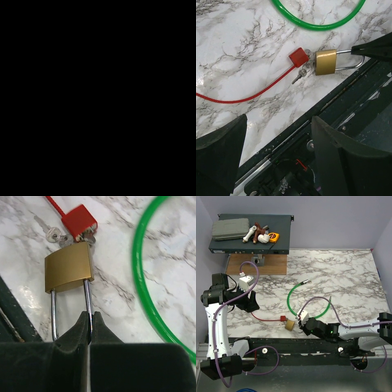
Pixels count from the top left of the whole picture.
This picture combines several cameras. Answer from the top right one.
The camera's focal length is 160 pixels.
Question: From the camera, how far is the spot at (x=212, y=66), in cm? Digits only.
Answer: 31.1

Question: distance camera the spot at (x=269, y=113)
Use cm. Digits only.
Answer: 36.2

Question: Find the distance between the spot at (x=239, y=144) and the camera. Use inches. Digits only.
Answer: 4.9

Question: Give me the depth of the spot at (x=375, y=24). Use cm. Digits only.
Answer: 42.9

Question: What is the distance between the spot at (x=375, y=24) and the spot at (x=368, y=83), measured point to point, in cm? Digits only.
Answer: 15.5

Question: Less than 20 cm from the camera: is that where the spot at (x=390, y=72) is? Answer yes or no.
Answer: No.

